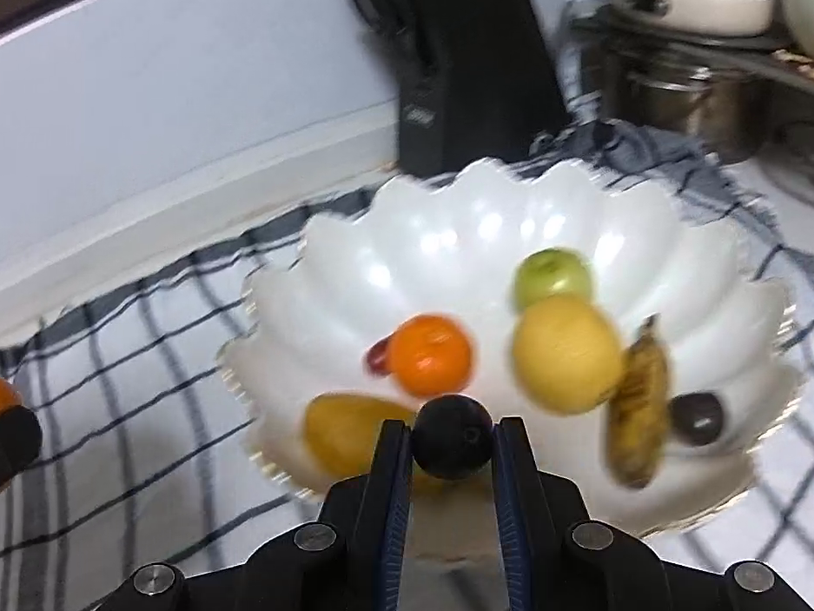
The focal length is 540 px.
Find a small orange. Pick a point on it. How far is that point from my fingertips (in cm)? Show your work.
Where the fingertips would meet: at (454, 441), depth ≈ 12.9 cm
Small orange: at (433, 354), depth ≈ 26.7 cm
Ahead = object depth - fingertip depth = 26.7 - 12.9 = 13.8 cm
Right of the fingertips ≈ -0.9 cm
Down from the fingertips ≈ -0.6 cm
Distance = √(ahead² + right² + down²) = √(13.8² + (-0.9)² + (-0.6)²) = 13.8 cm
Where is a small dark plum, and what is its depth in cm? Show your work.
Position in the image: (453, 438)
Edge pixels: (452, 395), (452, 480)
Size in the image = 480 - 395 = 85 px
True size ≈ 2.0 cm
Depth = focal length · true size / size in the image = 540 · 2.0 / 85 = 12.7 cm
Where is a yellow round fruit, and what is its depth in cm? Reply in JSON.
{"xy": [565, 354], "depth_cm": 24.5}
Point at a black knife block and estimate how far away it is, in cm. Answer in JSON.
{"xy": [477, 43], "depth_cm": 41.1}
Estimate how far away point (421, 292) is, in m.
0.35
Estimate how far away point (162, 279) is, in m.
0.41
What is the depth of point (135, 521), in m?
0.24
